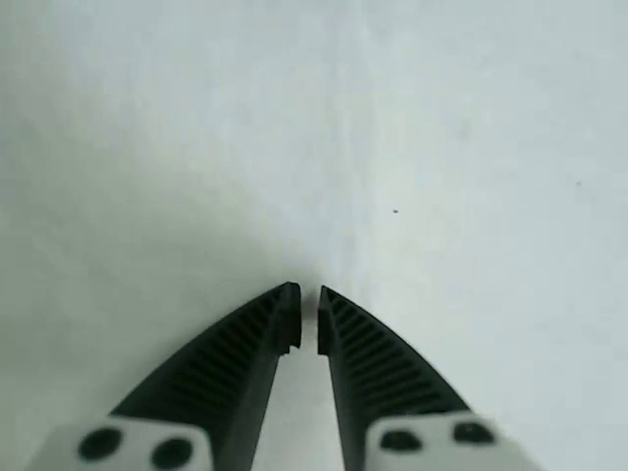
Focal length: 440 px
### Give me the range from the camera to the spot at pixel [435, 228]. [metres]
The depth is 0.124 metres.

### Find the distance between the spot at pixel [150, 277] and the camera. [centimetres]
The camera is 11.5 centimetres from the spot at pixel [150, 277].

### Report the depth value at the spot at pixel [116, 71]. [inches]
4.2 inches, roughly.

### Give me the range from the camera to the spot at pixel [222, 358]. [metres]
It's roughly 0.096 metres from the lens.

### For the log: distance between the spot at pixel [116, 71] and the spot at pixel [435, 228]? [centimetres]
About 9.1 centimetres, straight-line.

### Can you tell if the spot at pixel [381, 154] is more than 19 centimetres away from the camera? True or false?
false

